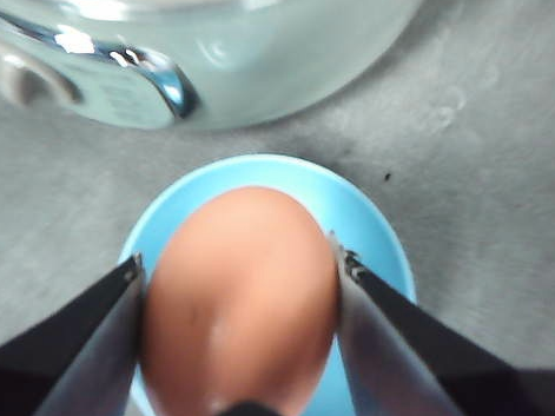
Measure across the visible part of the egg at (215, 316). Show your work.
Physical span ≈ 4.1 cm
Opposite edges: (144, 311), (334, 325)
Span in pixels = √((334 − 144)² + (325 − 311)²) = 191 px
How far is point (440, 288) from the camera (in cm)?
26.1
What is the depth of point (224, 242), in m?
0.111
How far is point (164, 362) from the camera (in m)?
0.103
